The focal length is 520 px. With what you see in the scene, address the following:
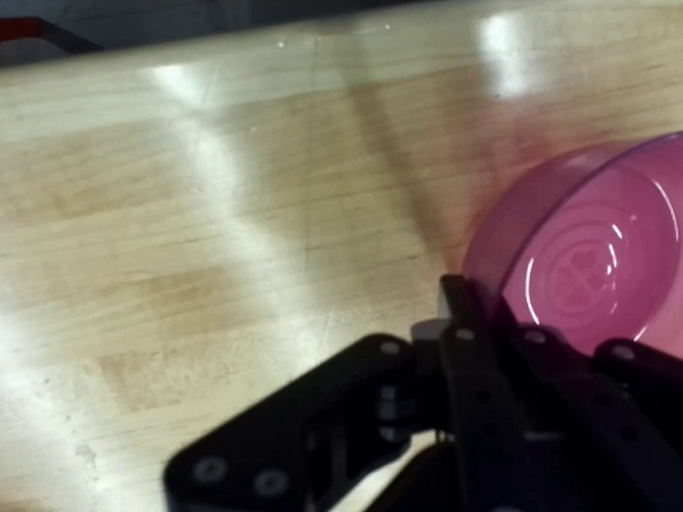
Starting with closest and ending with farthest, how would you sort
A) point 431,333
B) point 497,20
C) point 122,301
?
point 431,333 → point 497,20 → point 122,301

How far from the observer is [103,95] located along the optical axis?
0.160 metres

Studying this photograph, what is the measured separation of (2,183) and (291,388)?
12.3 cm

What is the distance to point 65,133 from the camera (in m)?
0.164

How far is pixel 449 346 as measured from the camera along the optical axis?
120mm

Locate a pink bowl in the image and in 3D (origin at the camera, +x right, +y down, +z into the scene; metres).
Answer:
[662, 242], at (0.118, -0.005, 0.185)

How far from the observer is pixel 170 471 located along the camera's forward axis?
3.32 inches

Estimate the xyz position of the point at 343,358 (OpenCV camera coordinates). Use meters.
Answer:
(0.001, 0.023, 0.115)

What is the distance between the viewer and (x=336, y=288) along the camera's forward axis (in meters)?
0.189

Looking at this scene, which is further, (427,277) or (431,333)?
(427,277)

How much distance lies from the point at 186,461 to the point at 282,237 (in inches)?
4.02

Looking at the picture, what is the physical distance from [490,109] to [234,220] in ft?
0.304

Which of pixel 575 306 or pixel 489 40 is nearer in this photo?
pixel 489 40

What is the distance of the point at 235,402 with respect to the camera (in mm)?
204

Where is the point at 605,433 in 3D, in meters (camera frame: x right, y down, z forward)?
(0.044, 0.030, 0.084)

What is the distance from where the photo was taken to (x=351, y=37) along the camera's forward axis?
0.159 metres

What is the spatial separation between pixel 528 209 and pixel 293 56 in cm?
8.5

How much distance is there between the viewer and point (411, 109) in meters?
0.167
